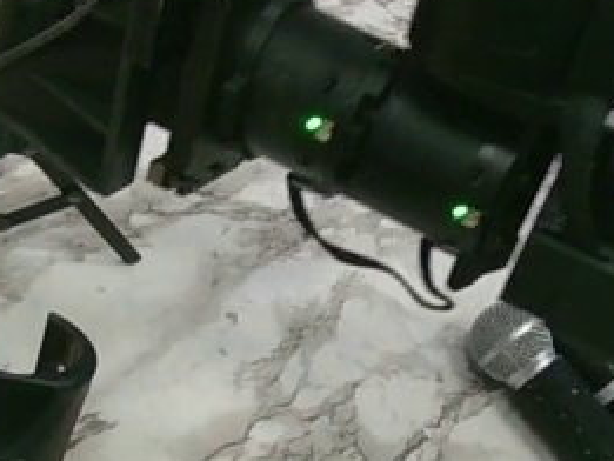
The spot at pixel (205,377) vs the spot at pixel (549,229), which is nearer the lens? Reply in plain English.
Comparing how far the spot at pixel (205,377) and the spot at pixel (549,229) are from the camera, the nearer is the spot at pixel (549,229).
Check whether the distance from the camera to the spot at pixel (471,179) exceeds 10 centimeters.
Yes.
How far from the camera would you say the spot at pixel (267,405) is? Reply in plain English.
The camera is separated from the spot at pixel (267,405) by 49.7 centimeters.
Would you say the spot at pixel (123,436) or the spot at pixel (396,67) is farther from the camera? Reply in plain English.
Of the spot at pixel (123,436) and the spot at pixel (396,67), the one farther from the camera is the spot at pixel (123,436).
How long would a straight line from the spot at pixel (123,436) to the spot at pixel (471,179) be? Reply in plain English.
The distance of the spot at pixel (123,436) from the spot at pixel (471,179) is about 23.7 centimeters.
